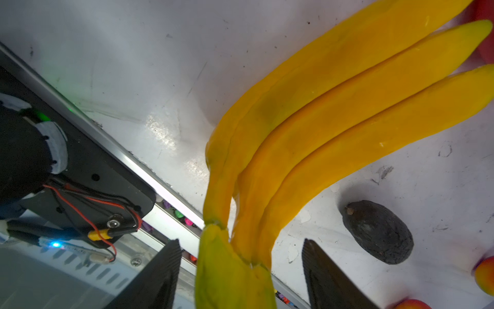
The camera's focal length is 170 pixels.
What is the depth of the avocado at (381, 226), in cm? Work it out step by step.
Actual size: about 4.9 cm
Opposite edges: (362, 248), (393, 213)
Apparent size = sqrt((393 - 362)^2 + (248 - 213)^2) = 47 px
Depth = focal length * actual size / apparent size = 170 * 4.9 / 47 = 17.7 cm
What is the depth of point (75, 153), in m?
0.118
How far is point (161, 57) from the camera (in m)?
0.126
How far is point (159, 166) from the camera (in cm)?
15.3
